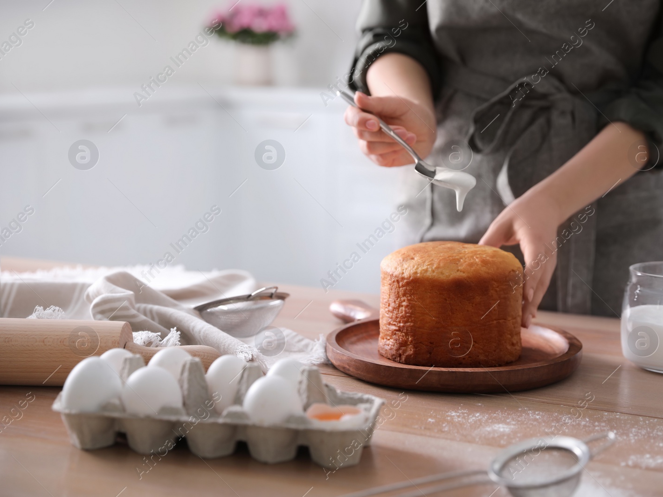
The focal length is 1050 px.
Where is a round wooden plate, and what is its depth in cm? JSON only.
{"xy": [508, 377], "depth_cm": 100.5}
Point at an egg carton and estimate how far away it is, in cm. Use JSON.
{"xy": [229, 422], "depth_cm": 84.0}
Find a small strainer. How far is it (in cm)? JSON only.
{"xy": [244, 311], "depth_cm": 110.2}
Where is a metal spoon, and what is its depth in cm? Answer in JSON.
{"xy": [396, 137], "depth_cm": 115.5}
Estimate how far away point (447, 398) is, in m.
0.996
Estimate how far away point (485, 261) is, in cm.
105.0
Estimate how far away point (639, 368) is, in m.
1.095
